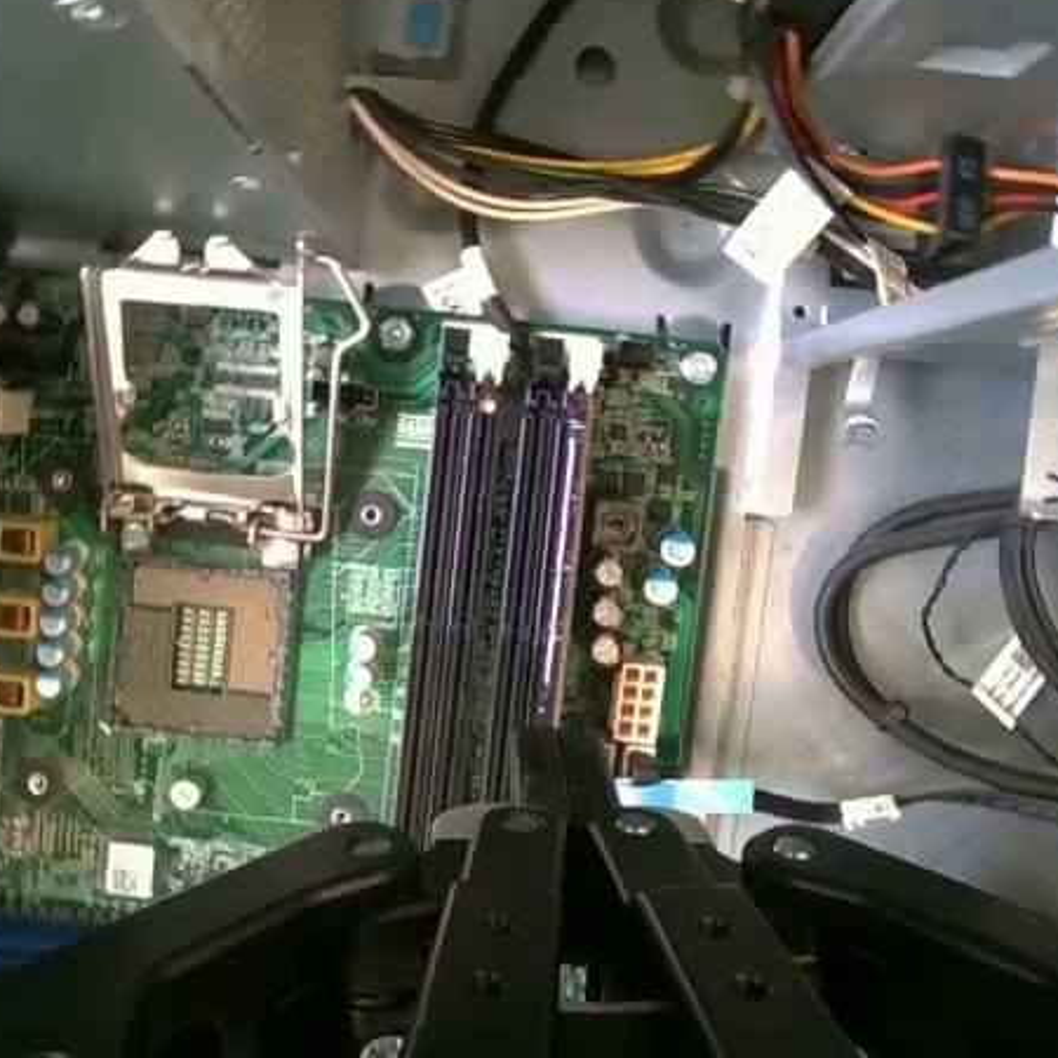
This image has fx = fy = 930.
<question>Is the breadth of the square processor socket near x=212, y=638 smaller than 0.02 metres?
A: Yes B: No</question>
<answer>B</answer>
